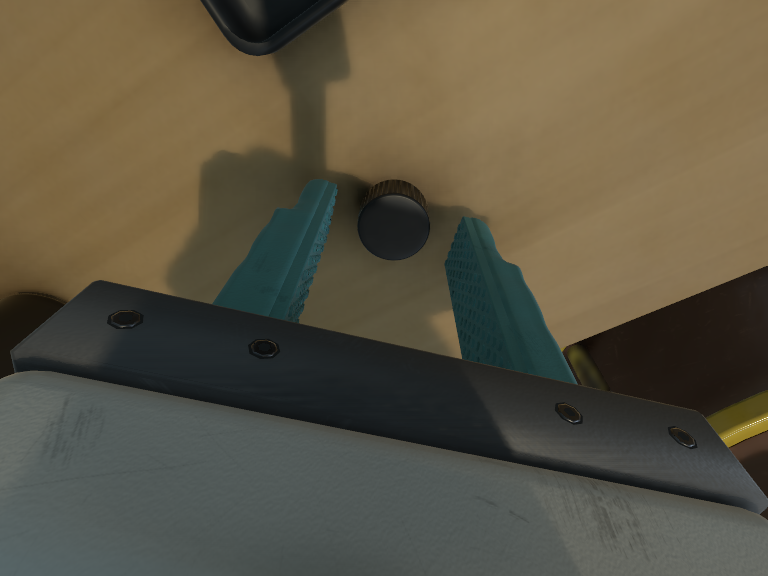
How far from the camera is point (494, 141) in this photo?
0.596 ft

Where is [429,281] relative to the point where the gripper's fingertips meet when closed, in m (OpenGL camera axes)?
(0.018, -0.022, -0.032)

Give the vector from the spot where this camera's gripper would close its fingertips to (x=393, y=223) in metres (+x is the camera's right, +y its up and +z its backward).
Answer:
(0.000, 0.001, 0.003)

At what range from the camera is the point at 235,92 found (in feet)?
0.573

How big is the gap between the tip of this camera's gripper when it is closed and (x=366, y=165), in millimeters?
29

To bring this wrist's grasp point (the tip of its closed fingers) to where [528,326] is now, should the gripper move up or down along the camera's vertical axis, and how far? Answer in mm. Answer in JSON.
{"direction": "down", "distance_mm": 35}

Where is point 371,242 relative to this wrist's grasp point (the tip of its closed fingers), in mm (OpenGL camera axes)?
(-9, -6, -1)

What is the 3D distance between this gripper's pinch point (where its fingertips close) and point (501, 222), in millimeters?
51

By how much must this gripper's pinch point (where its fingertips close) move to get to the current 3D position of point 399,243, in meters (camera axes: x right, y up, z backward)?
(0.003, -0.007, -0.001)

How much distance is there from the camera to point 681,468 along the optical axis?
0.227 feet

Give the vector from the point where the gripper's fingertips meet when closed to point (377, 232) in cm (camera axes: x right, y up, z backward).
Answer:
(-0.6, -0.3, 0.1)

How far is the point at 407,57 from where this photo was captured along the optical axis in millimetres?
167

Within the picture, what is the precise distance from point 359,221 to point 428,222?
28 mm

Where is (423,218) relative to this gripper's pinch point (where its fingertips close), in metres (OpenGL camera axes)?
(0.012, 0.003, 0.005)

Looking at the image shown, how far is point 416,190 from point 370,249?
31 mm

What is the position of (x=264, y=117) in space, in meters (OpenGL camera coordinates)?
(-0.048, 0.068, -0.179)

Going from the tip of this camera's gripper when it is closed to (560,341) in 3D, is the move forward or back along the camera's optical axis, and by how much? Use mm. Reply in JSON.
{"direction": "forward", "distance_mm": 48}

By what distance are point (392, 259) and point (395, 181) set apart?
0.107 feet

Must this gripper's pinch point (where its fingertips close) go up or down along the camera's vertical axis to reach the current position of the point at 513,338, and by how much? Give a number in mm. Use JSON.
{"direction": "down", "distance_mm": 38}

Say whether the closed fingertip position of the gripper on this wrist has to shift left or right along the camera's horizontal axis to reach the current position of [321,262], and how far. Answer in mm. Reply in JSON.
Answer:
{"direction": "left", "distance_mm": 33}
